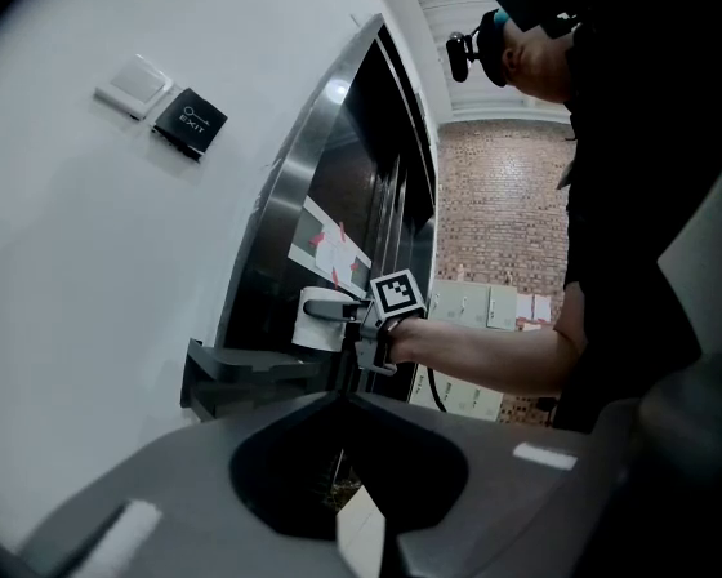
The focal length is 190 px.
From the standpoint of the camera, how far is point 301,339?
0.258 metres

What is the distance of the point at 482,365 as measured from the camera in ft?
0.677

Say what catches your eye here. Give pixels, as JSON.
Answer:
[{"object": "toilet paper roll", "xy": [312, 336]}]

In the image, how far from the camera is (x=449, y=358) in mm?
228

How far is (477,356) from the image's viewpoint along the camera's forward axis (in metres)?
0.212
